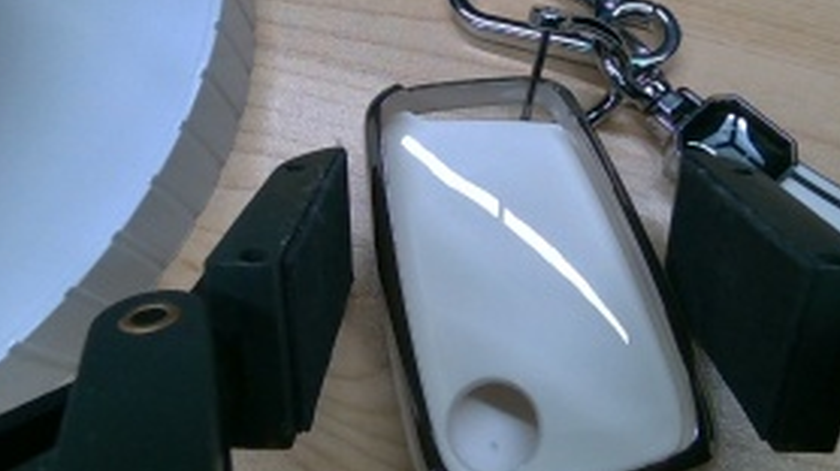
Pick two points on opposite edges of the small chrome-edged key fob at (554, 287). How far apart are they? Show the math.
Real size ~ 3.4 cm
Endpoints: (391, 320), (657, 267)
Apparent size = sqrt((657 - 391)**2 + (320 - 267)**2) = 271 px
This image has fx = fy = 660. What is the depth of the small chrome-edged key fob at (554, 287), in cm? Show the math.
Distance = focal length * real size / apparent size = 660 * 3.4 / 271 = 8.3 cm
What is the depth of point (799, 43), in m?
0.126
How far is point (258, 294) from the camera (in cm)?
6.7
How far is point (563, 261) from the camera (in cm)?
8.3
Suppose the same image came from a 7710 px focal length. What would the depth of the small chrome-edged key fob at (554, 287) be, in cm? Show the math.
Distance = focal length * real size / apparent size = 7710 * 3.4 / 271 = 96.7 cm
